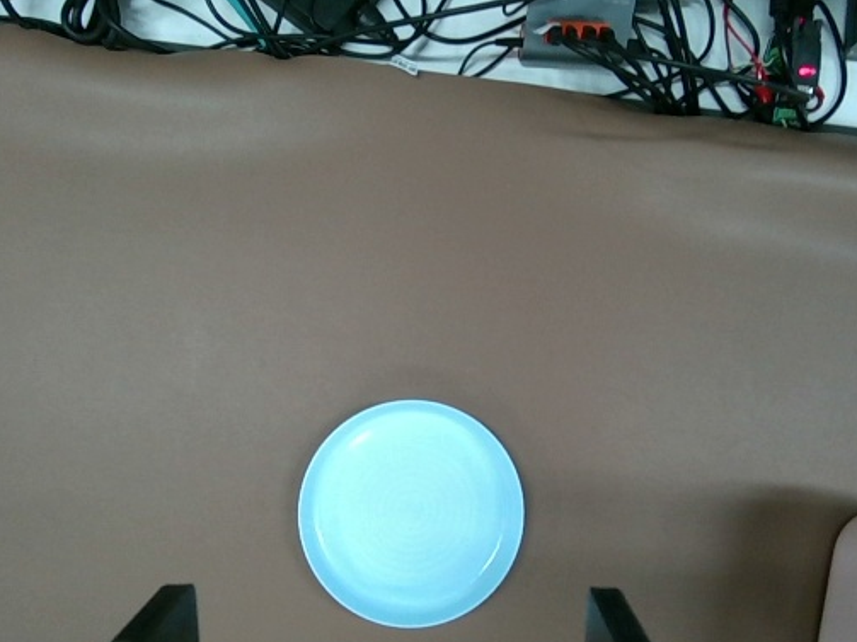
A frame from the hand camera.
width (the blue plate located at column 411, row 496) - 0.184 meters
